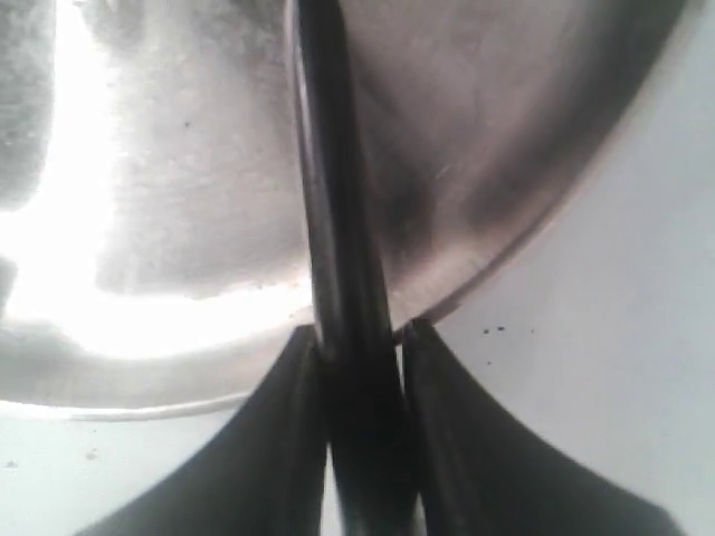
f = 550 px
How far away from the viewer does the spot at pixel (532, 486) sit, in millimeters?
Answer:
Somewhere near 61 millimeters.
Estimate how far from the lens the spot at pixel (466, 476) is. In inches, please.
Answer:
It's 2.5 inches away.
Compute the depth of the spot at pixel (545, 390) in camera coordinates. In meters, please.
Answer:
Looks like 0.149 meters.
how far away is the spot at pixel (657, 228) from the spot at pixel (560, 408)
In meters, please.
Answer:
0.054 meters
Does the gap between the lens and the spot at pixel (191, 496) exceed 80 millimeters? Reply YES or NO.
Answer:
NO
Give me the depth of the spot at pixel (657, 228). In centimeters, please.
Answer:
14.0 centimeters from the camera.
